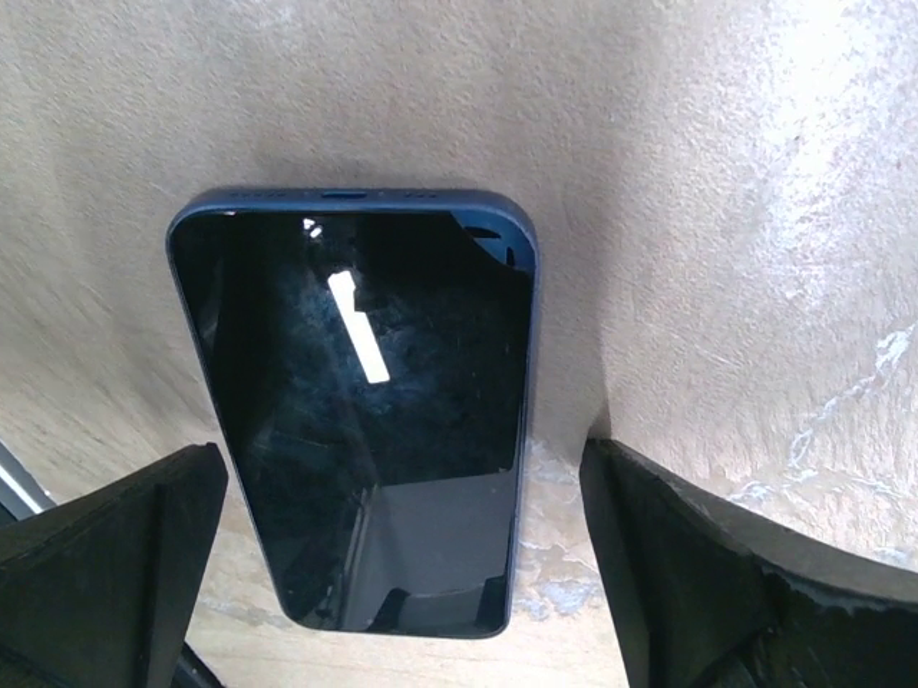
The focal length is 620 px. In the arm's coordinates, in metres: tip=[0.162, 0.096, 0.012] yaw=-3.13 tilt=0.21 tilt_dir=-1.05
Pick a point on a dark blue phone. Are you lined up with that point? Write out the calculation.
Dark blue phone: at (365, 373)
Going straight down, the gripper lands at: (404, 454)
Offset right in the picture ≈ -0.008 m
Offset up in the picture ≈ 0.025 m
Picture right, in the arm's axes = (cos(yaw), sin(yaw)) = (cos(-3.13), sin(-3.13)) = (-1.000, -0.012)
Picture up, in the arm's axes = (-sin(yaw), cos(yaw)) = (0.012, -1.000)
Move = offset right * picture right + offset up * picture up = -0.008 * (-1.000, -0.012) + 0.025 * (0.012, -1.000) = (0.008, -0.025) m
New position = tip + move = (0.162, 0.096) + (0.008, -0.025) = (0.170, 0.071) m
Distance to move = sqrt(0.008^2 + (-0.025)^2) = 0.026 m
Lined up (within 0.02 m)? 0.026 >= 0.02, so no
